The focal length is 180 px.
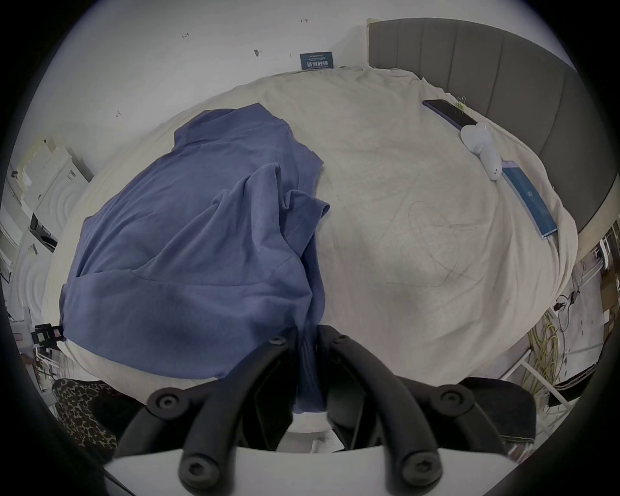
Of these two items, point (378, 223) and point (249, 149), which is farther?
point (249, 149)

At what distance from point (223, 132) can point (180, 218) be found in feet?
0.62

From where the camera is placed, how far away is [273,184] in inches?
6.50

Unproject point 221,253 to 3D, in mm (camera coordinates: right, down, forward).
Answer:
(-85, 5, 161)

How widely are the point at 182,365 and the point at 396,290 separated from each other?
19.7cm

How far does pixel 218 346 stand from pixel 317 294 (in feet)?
0.31

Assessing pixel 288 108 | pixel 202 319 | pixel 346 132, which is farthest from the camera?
pixel 288 108

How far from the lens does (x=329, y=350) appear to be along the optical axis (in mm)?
75

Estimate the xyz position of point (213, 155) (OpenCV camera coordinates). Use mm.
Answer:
(-154, -147, 242)

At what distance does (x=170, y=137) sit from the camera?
0.37 metres

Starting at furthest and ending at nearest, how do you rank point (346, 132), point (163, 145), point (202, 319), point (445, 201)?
point (163, 145)
point (346, 132)
point (445, 201)
point (202, 319)

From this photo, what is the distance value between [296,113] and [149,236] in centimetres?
31.8

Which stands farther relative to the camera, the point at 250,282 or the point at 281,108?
the point at 281,108

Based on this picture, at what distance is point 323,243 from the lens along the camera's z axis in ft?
0.50

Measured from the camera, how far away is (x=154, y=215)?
0.646ft

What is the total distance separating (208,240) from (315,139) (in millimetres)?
191

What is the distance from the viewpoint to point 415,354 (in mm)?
106

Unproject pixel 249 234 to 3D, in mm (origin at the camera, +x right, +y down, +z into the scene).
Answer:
(-56, -13, 165)

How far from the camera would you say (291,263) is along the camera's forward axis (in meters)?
0.14

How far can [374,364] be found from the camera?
6.1 cm

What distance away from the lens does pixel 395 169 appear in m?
0.19

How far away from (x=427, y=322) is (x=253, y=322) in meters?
0.13
